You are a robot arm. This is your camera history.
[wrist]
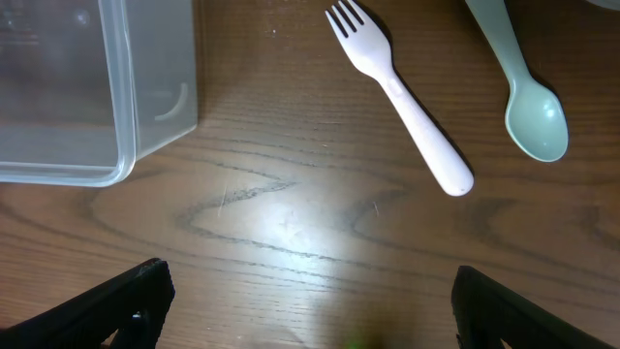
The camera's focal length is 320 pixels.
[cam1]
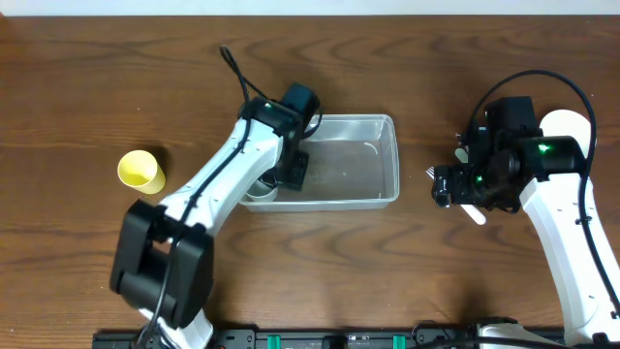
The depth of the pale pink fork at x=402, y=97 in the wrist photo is 0.21 m.
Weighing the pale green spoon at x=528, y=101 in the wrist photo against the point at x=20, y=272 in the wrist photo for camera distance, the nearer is the pale green spoon at x=528, y=101 in the wrist photo.
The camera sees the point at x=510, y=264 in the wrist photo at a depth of 0.24 m.
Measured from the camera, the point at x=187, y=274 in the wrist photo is 0.29 m away.
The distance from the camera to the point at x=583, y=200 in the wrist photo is 0.22 m.
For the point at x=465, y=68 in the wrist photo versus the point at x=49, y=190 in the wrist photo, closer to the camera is the point at x=465, y=68 in the wrist photo.
